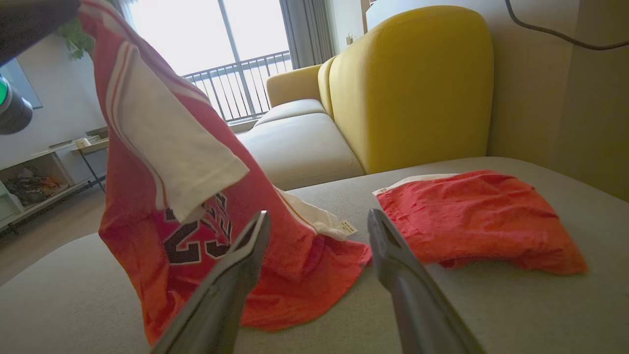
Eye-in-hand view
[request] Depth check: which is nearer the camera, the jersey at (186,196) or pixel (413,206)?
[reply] The jersey at (186,196)
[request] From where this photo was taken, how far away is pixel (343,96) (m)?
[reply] 0.968m
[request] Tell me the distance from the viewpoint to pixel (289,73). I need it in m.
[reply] 2.772m
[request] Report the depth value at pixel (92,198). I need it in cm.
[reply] 222.0cm
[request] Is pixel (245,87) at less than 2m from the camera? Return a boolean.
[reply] False
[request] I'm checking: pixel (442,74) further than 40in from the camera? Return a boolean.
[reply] False
